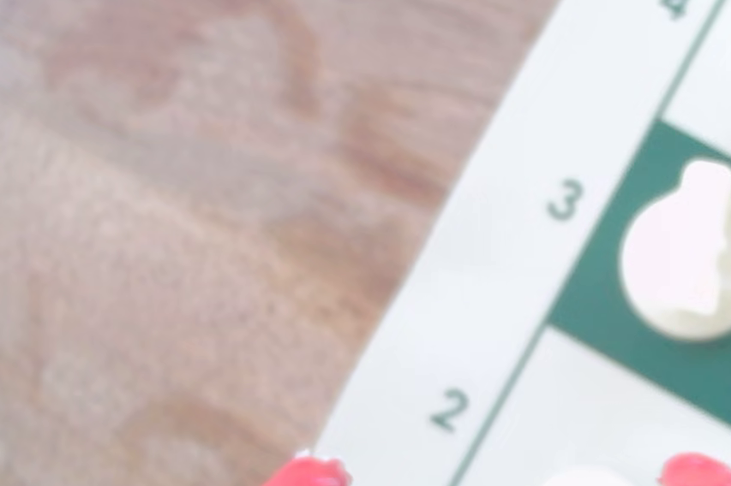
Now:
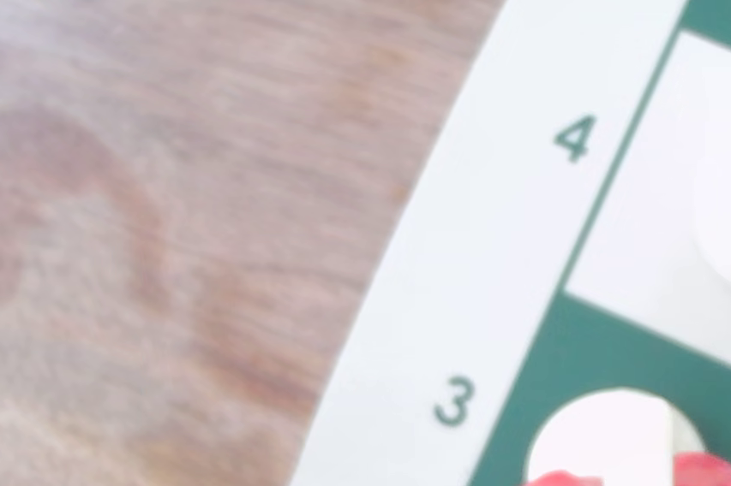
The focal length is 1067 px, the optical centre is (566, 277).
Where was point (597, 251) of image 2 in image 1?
[690, 90]
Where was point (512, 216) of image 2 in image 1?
[622, 58]
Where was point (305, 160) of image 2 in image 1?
[451, 2]
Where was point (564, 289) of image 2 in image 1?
[661, 117]
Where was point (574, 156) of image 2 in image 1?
[675, 15]
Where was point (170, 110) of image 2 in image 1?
out of view
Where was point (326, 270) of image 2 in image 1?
[463, 90]
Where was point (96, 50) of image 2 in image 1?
out of view
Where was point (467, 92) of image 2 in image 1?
out of view
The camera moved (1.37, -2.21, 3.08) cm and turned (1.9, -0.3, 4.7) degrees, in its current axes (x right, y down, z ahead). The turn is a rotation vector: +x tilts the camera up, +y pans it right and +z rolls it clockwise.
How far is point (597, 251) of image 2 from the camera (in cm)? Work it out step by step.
In image 1: (690, 90)
Lens distortion: small
Corrected for the turn = (690, 90) rotated by (-1.9, 0.3, -4.7) degrees = (681, 116)
Parallax in y = 116 - 251 = -135 px
Pixels from centre = 116 - 277 = -161 px
Depth = (focal length * move down - pixels from centre * move ahead) / parallax = (1067 * (-2.21) - (-161) * 3.08) / (-135) = (-2358.07 - (-495.88)) / (-135) = -1862.19 / (-135) = 13.8 cm
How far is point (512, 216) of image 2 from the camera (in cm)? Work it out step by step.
In image 1: (622, 58)
Lens distortion: small
Corrected for the turn = (622, 58) rotated by (-1.9, 0.3, -4.7) degrees = (611, 91)
Parallax in y = 91 - 216 = -125 px
Pixels from centre = 91 - 277 = -186 px
Depth = (focal length * move down - pixels from centre * move ahead) / parallax = (1067 * (-2.21) - (-186) * 3.08) / (-125) = (-2358.07 - (-572.88)) / (-125) = -1785.19 / (-125) = 14.3 cm
